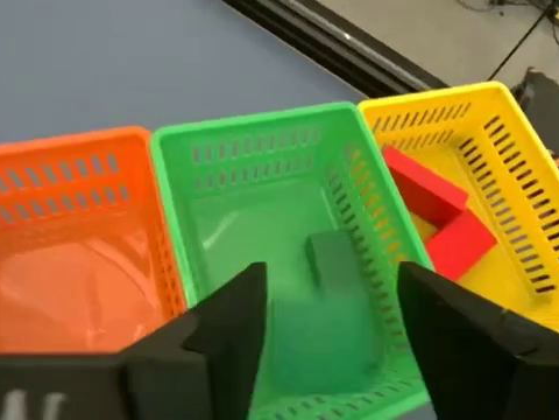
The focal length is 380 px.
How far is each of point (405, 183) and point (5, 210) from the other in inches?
8.62

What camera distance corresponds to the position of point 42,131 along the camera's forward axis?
0.231 meters

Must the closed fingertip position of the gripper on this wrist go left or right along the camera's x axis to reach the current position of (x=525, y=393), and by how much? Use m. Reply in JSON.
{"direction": "right", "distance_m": 0.021}

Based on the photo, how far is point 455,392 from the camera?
7.4 cm

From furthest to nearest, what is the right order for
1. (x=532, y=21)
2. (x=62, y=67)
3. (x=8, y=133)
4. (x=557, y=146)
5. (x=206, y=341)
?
(x=532, y=21)
(x=557, y=146)
(x=62, y=67)
(x=8, y=133)
(x=206, y=341)

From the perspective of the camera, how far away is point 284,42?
29.7 centimetres

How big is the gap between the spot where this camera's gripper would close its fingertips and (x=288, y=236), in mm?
120

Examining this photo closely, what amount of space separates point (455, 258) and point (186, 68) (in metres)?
0.220

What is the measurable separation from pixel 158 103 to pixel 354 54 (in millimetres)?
149

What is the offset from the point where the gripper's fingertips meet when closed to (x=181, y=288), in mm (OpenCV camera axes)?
(-55, 13, 47)

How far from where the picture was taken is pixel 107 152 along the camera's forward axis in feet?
0.599

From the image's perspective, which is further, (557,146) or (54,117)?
(557,146)

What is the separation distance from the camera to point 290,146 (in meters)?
0.218

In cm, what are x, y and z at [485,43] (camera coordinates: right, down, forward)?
(94.7, -76.5, 168.9)

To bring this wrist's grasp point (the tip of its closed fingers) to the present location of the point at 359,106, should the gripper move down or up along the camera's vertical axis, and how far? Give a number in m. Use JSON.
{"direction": "up", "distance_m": 0.077}

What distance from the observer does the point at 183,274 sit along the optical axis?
0.154 m

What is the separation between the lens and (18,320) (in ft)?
0.613

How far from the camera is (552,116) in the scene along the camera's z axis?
62.10 inches

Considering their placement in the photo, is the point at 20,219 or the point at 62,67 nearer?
the point at 20,219

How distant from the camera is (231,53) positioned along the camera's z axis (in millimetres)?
283

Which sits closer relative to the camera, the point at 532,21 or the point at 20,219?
the point at 20,219

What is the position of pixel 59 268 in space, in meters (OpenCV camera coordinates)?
(-0.114, 0.031, 0.199)

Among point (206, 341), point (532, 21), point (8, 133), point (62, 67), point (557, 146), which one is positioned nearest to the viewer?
point (206, 341)

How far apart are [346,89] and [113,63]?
0.166m

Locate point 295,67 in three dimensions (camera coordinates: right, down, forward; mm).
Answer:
(12, -109, 288)

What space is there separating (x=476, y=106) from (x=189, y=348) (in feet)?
0.832

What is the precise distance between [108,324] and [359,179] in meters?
0.152
